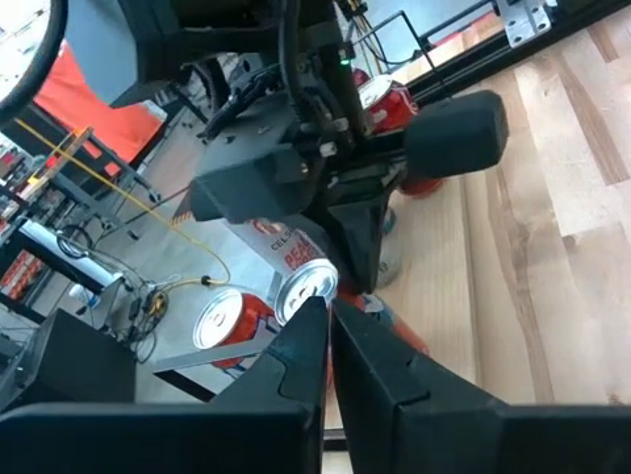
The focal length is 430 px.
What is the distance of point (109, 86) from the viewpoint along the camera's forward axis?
0.17 meters

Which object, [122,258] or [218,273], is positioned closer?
[218,273]

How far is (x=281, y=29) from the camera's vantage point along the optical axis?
17.7 cm

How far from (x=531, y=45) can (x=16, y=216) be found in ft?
10.56

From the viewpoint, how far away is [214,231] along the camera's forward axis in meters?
3.04

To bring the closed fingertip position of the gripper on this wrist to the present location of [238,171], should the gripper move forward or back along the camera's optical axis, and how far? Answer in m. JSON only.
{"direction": "forward", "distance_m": 0.067}

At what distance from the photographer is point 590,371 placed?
312 millimetres

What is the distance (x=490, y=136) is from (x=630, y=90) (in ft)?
1.25

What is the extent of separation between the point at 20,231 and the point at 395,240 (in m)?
3.23

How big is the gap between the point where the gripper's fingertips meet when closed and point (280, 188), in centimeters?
8.0

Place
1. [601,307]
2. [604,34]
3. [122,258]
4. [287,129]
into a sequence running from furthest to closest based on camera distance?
[122,258] → [604,34] → [601,307] → [287,129]

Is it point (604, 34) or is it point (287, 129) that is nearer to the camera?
point (287, 129)

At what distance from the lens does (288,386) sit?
61 mm

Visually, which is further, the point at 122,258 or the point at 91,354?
the point at 122,258

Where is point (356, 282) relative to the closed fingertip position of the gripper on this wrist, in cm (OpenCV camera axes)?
(2.3, 0.9, 16.2)

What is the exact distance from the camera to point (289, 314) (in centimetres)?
28.4

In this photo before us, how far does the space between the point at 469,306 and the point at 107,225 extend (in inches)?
188.06

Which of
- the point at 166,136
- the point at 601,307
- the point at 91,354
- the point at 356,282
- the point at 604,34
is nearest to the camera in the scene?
the point at 356,282

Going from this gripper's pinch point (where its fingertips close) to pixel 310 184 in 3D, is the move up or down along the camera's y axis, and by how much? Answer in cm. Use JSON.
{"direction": "up", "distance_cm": 4.2}

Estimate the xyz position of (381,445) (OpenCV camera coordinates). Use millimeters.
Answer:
(10, 32, 65)

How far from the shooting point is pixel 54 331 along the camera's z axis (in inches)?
84.34

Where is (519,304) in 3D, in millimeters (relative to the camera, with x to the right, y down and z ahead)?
(175, 58, 376)

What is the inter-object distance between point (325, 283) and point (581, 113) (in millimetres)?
374

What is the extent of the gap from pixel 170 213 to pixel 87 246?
80.7 cm

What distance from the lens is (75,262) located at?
3.11 metres

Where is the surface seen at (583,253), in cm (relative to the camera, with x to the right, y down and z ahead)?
(22.5, 1.4, 37.1)

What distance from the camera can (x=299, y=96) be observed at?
0.17 meters
